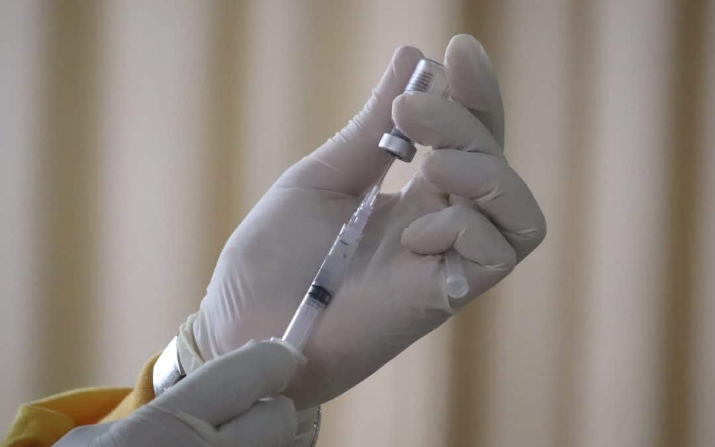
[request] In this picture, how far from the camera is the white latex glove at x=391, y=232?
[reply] 34.8cm.
